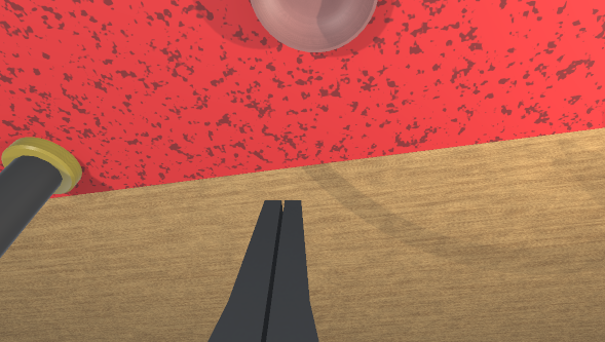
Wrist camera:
Which one's nearer, the spot at 338,200 or the spot at 521,0?
spot at 521,0
In three-dimensional space, how far apart are the spot at 403,120 and the spot at 529,211, in inches? Digits only.
50.3
Tell me how far into the scene the spot at 194,112 sits, measured from the camera. [inches] Digits only.
17.6
What's the camera's distance to the spot at 176,116, in inches? Digits only.
17.8
If I'm looking through this camera, how far away is the spot at 403,120, in inches? Digits only.
16.9
What depth does the camera see the spot at 529,211 at, in inches? Digits only.
55.2
If I drew a straight line from the spot at 338,200 to the spot at 521,0, how long would it be, in inches? Digits only.
45.2
